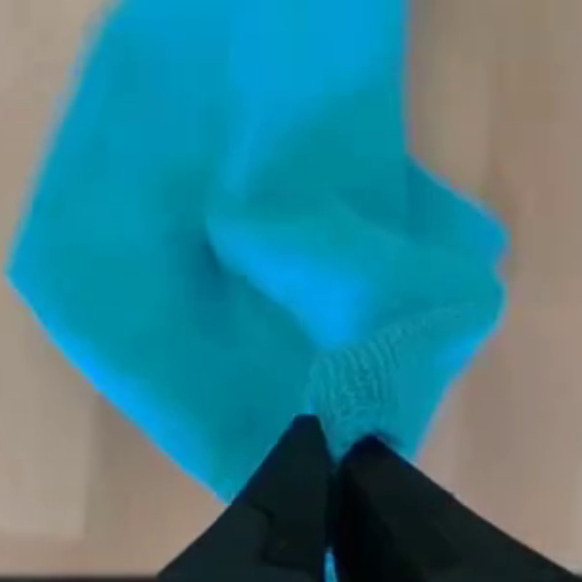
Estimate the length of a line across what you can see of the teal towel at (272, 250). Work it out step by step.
Real size ≈ 18.5 cm
Edge pixels: (16, 250), (504, 250)
Apparent size = 504 − 16 = 488 px
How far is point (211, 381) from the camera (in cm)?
21.8
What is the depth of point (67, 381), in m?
0.243
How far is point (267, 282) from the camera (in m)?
0.210
